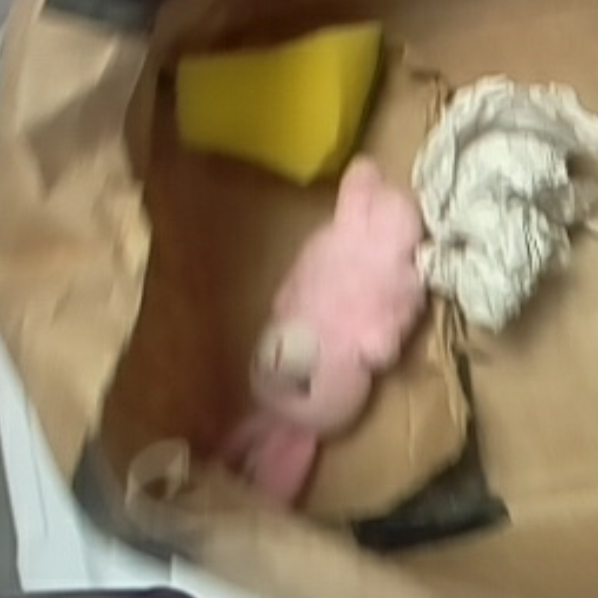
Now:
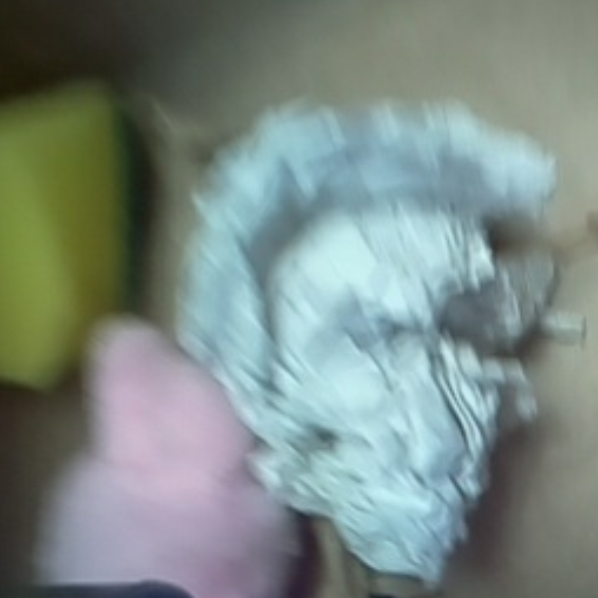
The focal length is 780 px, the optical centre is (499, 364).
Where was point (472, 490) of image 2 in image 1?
[527, 293]
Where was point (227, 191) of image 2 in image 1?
[454, 105]
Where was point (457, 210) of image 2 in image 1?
[555, 145]
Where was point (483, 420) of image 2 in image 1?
[542, 256]
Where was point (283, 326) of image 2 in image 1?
[460, 179]
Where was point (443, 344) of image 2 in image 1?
[533, 210]
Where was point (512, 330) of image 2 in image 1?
[567, 218]
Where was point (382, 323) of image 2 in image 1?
[508, 190]
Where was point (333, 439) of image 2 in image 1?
[465, 244]
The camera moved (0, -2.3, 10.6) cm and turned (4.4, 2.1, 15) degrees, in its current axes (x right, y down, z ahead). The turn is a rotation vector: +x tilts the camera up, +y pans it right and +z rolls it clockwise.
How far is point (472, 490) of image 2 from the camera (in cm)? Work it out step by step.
Match in image 1: (527, 293)
Lens distortion: small
With the camera's turn undone = (527, 293) rotated by (-4.4, -2.1, -15) degrees = (487, 351)
Parallax in y = 351 - 490 = -139 px
Pixels from centre = 351 - 364 = -13 px
Depth = (focal length * move down - pixels from centre * move ahead) / parallax = (780 * (-2.3) - (-13) * 10.6) / (-139) = (-1794 - (-137.8)) / (-139) = -1656.2 / (-139) = 11.9 cm
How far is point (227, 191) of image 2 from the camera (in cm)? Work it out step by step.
Match in image 1: (454, 105)
Lens distortion: small
With the camera's turn undone = (454, 105) rotated by (-4.4, -2.1, -15) degrees = (370, 192)
Parallax in x = 370 - 227 = 143 px
Pixels from centre = 370 - 499 = -129 px
Depth = (focal length * move right - pixels from centre * move ahead) / parallax = (780 * 0 - (-129) * 10.6) / 143 = (0 - (-1367.4)) / 143 = 1367.4 / 143 = 9.6 cm
